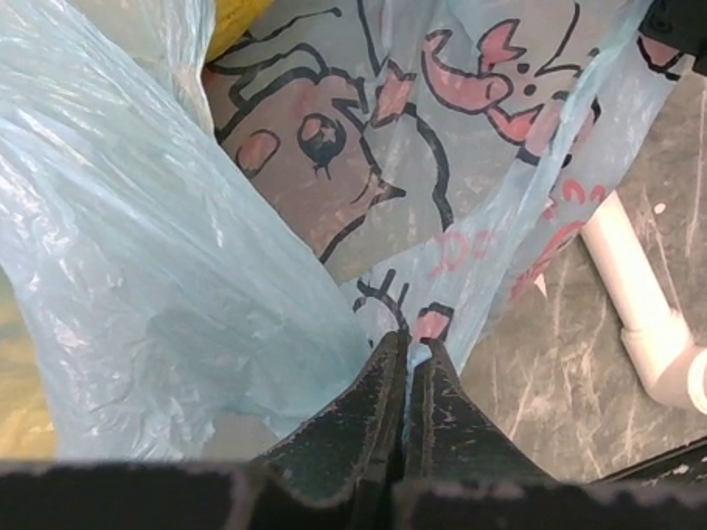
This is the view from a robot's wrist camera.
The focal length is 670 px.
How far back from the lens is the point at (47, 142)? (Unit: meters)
Around 0.159 meters.
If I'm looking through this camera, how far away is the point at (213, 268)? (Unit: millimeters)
161 millimeters or so.
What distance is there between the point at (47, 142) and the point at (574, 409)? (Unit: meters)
Best guess: 0.278 meters.
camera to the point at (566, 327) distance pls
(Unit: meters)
Roughly 0.342 meters from the viewpoint.
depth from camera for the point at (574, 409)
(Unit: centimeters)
It's about 34.0 centimeters away.
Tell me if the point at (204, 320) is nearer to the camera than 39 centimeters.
Yes.
